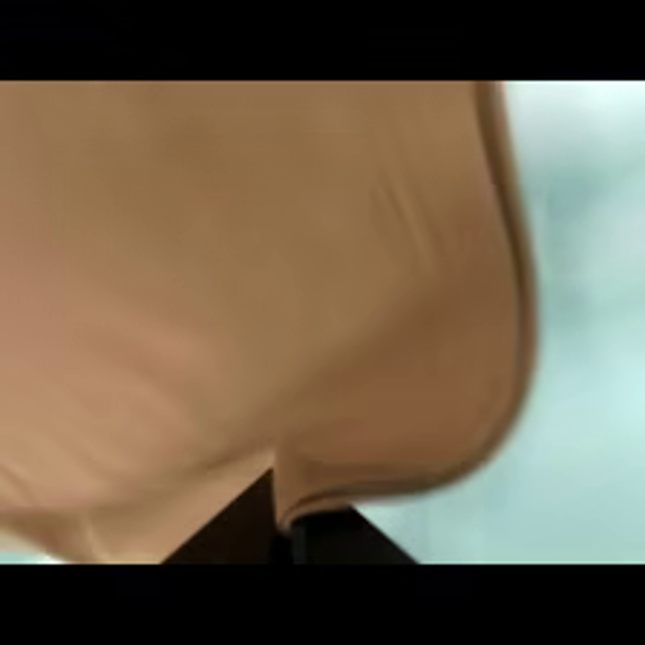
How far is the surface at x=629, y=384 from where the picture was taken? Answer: I'd say 16.0 cm.
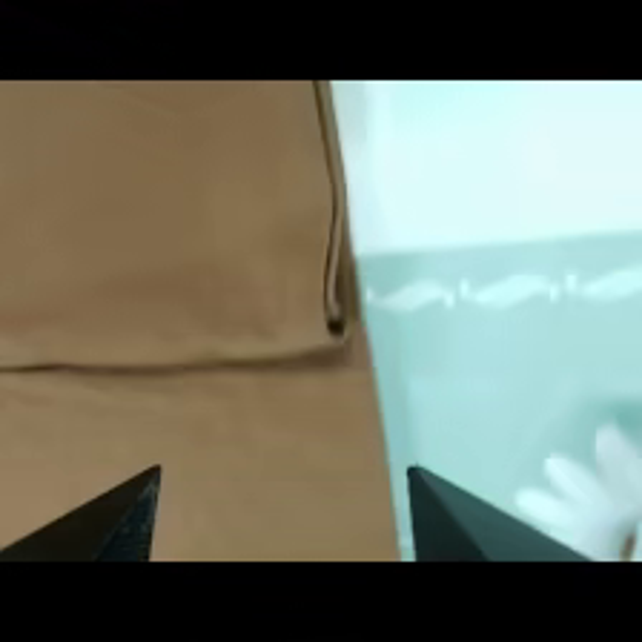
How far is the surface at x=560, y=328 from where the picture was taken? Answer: I'd say 23.7 cm.
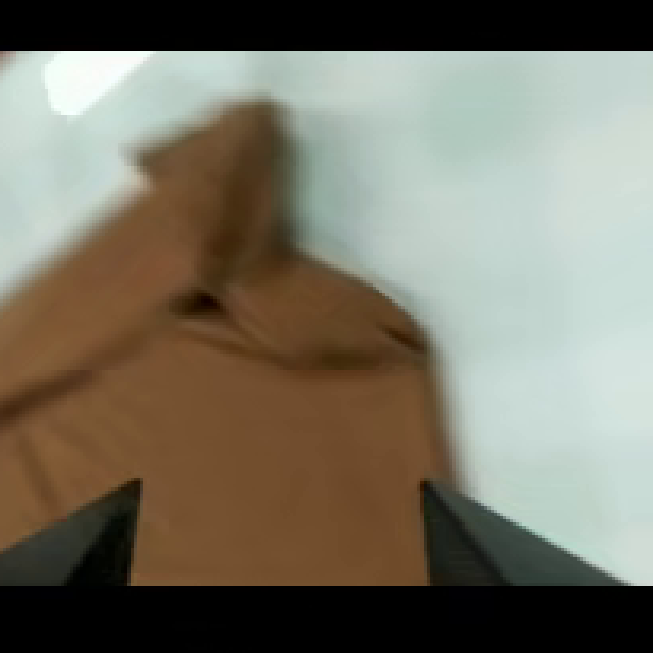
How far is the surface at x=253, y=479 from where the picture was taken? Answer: I'd say 35.9 cm.
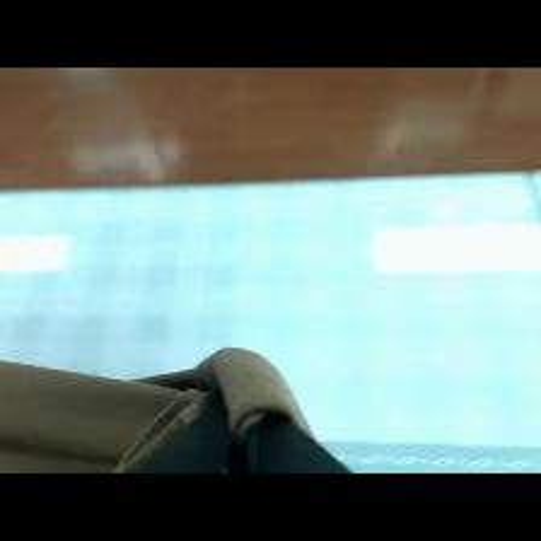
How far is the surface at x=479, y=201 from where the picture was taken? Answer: I'd say 71.1 cm.
